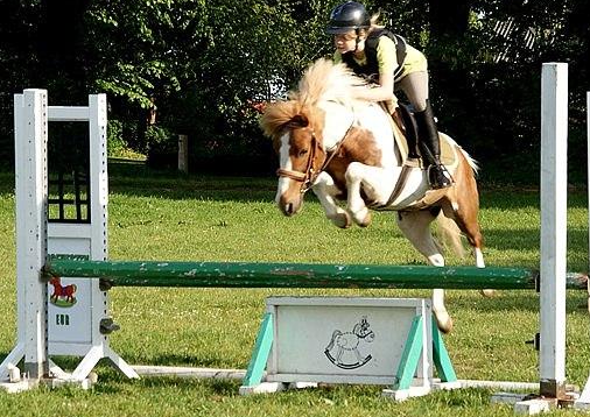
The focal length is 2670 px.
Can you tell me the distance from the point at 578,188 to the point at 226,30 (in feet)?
81.5

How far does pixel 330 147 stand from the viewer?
1561 cm

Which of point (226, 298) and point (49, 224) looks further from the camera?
point (226, 298)

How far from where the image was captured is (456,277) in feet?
44.7

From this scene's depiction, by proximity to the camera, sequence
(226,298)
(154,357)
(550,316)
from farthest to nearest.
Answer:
(226,298) > (154,357) > (550,316)

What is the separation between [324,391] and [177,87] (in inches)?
2334

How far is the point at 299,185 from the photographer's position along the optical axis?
585 inches

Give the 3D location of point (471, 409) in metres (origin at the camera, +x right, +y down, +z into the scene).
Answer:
(0.89, 1.01, 13.40)

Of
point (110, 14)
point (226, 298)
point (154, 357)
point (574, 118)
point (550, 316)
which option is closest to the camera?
point (550, 316)

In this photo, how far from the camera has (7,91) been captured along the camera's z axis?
225 feet

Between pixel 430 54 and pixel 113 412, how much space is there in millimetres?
39326

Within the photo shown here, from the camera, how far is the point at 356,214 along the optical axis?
1549cm

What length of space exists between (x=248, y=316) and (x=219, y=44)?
54.0 m

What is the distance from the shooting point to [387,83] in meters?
16.1

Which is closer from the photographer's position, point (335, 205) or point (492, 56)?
point (335, 205)

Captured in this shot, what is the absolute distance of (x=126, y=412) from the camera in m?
13.2

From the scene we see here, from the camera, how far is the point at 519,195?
48.3 metres

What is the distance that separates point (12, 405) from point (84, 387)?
1.35 metres

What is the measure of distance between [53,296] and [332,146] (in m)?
1.92

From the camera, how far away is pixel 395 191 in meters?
16.4

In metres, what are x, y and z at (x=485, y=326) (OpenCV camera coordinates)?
(1.47, 0.91, 20.57)

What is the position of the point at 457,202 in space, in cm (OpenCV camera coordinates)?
(111, -4, 1818)
